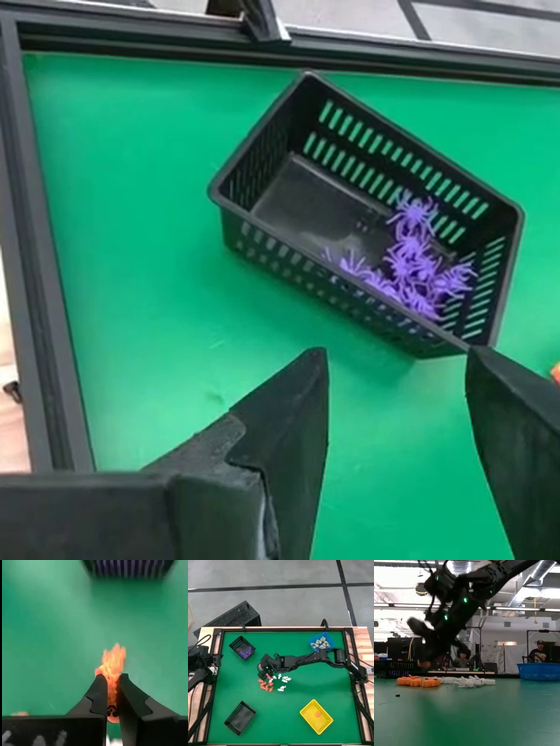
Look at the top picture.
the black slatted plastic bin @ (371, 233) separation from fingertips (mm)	208
